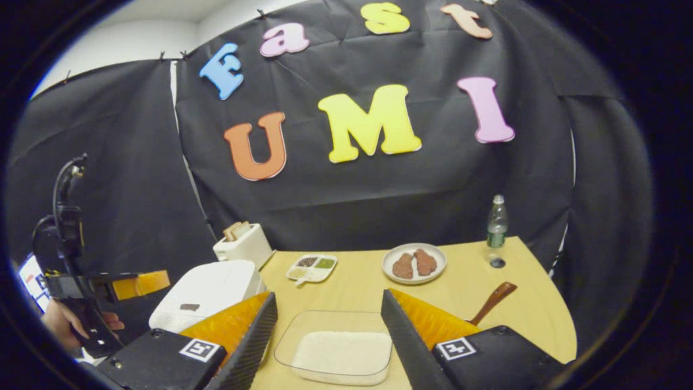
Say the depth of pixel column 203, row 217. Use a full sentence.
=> Along the camera's viewing axis, pixel column 203, row 217 is 33.6 inches out.
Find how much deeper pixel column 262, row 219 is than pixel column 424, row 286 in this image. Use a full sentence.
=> Along the optical axis, pixel column 262, row 219 is offset behind pixel column 424, row 286 by 15.5 inches.
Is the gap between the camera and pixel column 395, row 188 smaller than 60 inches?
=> Yes.
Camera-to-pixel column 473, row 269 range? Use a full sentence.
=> The camera's distance to pixel column 473, row 269 comes out to 21.4 inches.
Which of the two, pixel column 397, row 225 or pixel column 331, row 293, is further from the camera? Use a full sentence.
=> Between pixel column 397, row 225 and pixel column 331, row 293, the one lying at greater depth is pixel column 397, row 225.
